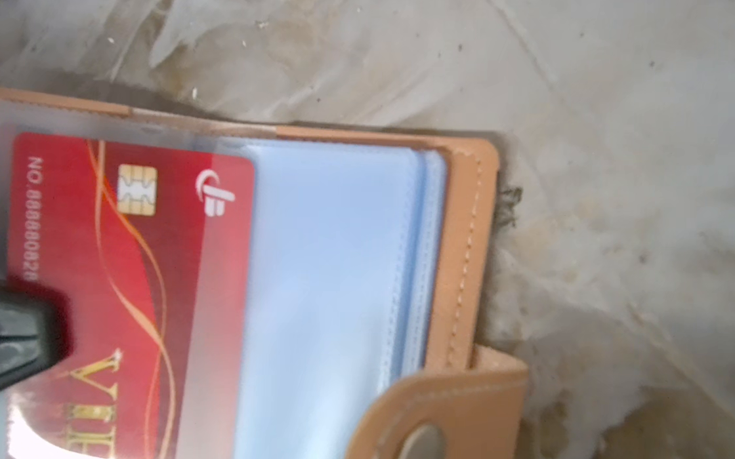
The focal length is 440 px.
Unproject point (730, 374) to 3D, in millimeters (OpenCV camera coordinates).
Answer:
(66, 25, 72)

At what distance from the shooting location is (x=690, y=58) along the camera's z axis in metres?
0.081

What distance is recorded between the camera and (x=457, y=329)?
90mm

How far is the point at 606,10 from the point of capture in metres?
0.089

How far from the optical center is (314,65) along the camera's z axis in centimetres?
11.9

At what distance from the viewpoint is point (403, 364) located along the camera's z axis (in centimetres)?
9.2

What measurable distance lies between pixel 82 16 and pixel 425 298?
147 millimetres

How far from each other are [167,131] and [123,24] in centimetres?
5.1

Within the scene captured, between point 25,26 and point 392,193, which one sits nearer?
point 392,193

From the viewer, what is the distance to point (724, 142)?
77mm

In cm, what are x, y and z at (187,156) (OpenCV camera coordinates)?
(-4.4, -1.6, 11.6)

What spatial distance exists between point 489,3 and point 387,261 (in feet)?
0.193

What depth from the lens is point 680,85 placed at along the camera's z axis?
82 mm

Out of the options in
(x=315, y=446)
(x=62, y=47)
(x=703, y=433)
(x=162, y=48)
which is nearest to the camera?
(x=703, y=433)

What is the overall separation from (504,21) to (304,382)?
0.287ft

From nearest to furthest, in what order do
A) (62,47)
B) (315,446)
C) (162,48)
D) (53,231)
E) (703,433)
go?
1. (703,433)
2. (315,446)
3. (53,231)
4. (162,48)
5. (62,47)

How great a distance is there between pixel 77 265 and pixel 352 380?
7.5 centimetres

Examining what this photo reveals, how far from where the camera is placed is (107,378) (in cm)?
11.5

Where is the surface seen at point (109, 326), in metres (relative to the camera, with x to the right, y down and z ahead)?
(-0.063, 0.023, 0.116)

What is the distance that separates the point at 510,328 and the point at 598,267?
21mm

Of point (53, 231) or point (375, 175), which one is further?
point (53, 231)

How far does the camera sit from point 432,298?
0.092m

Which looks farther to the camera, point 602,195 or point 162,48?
point 162,48
